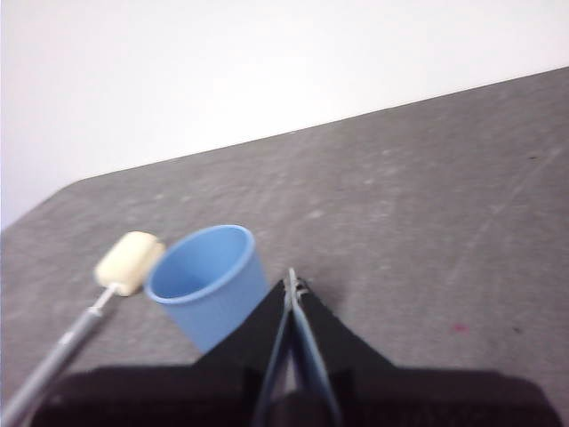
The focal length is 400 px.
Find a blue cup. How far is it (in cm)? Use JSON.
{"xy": [202, 297], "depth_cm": 25.4}
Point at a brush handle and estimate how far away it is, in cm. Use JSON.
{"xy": [46, 371], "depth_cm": 38.9}
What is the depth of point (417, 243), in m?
0.390
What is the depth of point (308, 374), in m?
0.096
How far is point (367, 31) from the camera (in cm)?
65.8
